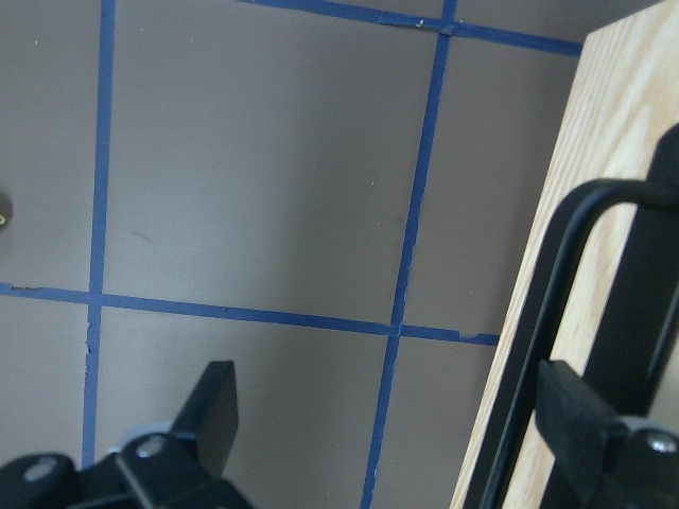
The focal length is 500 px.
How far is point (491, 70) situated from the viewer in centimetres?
37.5

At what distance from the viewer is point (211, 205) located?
382 millimetres

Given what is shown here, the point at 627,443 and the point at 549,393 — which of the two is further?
the point at 549,393

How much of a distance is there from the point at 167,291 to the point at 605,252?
310mm

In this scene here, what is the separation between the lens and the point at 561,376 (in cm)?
13.1

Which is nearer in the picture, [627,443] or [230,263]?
[627,443]

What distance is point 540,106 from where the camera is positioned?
38.2 centimetres

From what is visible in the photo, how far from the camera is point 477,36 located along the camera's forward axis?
37.0cm

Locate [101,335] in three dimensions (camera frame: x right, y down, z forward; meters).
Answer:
(-0.197, 0.066, 0.396)

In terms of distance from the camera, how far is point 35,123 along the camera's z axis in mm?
363

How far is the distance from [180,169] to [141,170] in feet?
0.096

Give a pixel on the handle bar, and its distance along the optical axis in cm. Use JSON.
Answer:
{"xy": [552, 276], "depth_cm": 13.7}

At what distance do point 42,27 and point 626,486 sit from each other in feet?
1.396

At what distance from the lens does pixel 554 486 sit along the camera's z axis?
158mm

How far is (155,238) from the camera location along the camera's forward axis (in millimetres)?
384

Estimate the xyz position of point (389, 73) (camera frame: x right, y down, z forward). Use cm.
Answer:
(3.1, -13.4, 37.1)

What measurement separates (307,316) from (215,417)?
0.281 m

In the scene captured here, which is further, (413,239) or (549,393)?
(413,239)
